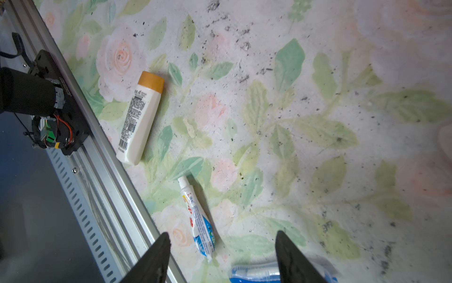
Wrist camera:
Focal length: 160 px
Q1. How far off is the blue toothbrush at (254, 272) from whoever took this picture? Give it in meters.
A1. 0.177 m

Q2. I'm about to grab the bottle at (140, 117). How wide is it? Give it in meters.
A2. 0.035 m

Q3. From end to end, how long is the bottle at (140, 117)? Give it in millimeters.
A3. 117 mm

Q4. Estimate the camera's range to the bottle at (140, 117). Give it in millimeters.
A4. 208 mm

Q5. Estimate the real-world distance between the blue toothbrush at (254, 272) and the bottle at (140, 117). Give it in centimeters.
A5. 22.3 cm

